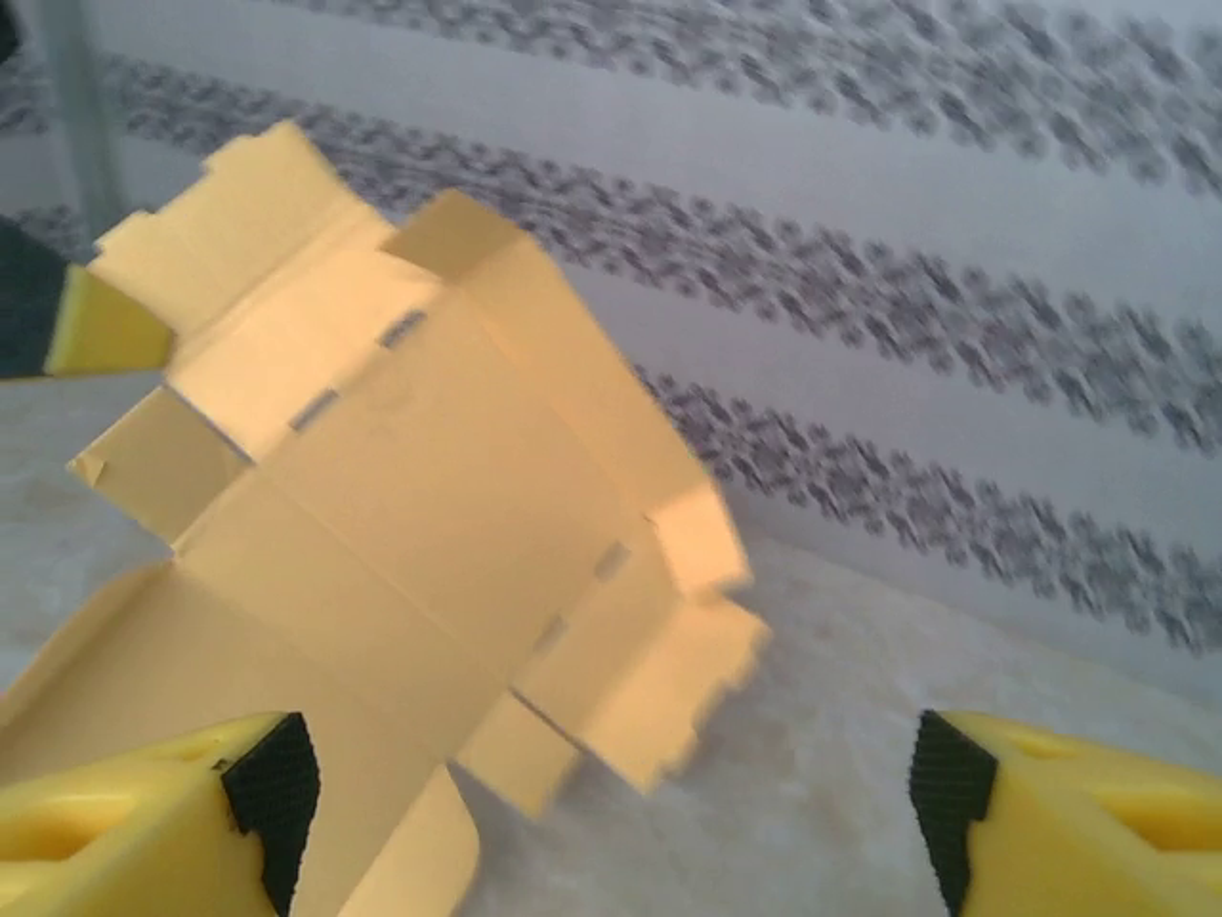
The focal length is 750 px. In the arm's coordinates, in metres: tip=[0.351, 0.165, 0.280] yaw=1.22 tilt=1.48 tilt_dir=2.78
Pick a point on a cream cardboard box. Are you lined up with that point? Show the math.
Cream cardboard box: pixel (455, 549)
Spot straight below the gripper: below the picture
Error right in the picture ≈ -0.050 m
Error up in the picture ≈ 0.182 m
Picture right, in the arm's axes = (cos(yaw), sin(yaw)) = (cos(1.22), sin(1.22)) = (0.344, 0.939)
Picture up, in the arm's axes = (-sin(yaw), cos(yaw)) = (-0.939, 0.344)
Move = error right · picture right + error up · picture up = -0.050 · (0.344, 0.939) + 0.182 · (-0.939, 0.344) = (-0.188, 0.016) m
Target = tip + move = (0.351, 0.165) + (-0.188, 0.016) = (0.163, 0.181) m
Distance to move = √((-0.188)² + 0.016²) = 0.189 m
Lined up (within 0.02 m)? 0.189 ≥ 0.02, so no
